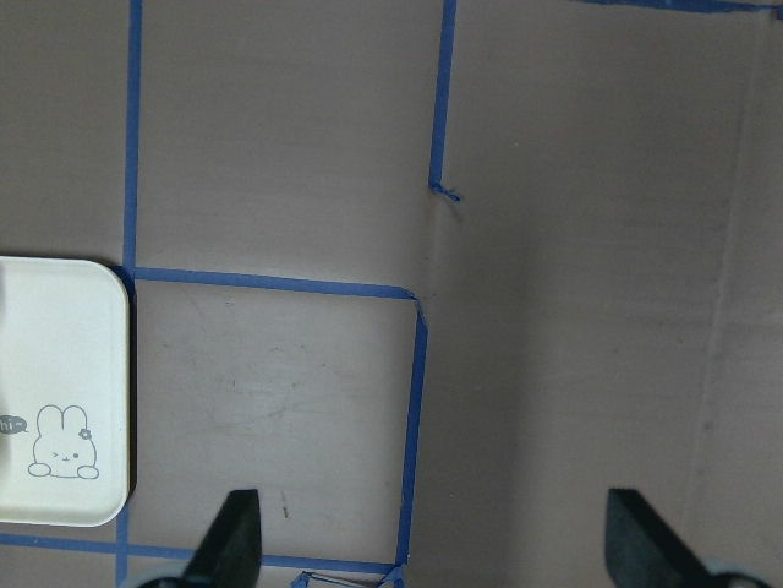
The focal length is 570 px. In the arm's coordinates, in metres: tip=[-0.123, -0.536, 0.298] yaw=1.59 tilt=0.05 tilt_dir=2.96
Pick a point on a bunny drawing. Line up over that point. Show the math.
Bunny drawing: at (64, 441)
Spot straight below the gripper: (409, 341)
Gap right in the picture ≈ -0.291 m
Gap up in the picture ≈ -0.078 m
Picture right, in the arm's axes = (cos(yaw), sin(yaw)) = (cos(1.59), sin(1.59)) = (-0.019, 1.000)
Picture up, in the arm's axes = (-sin(yaw), cos(yaw)) = (-1.000, -0.019)
Move = gap right × picture right + gap up × picture up = -0.291 × (-0.019, 1.000) + (-0.078) × (-1.000, -0.019) = (0.084, -0.290) m
Target = tip + move = (-0.123, -0.536) + (0.084, -0.290) = (-0.039, -0.826) m
Length of the move = √(0.084² + (-0.290)²) = 0.302 m
Lined up to begin with (within 0.02 m)? 0.302 ≥ 0.02, so no
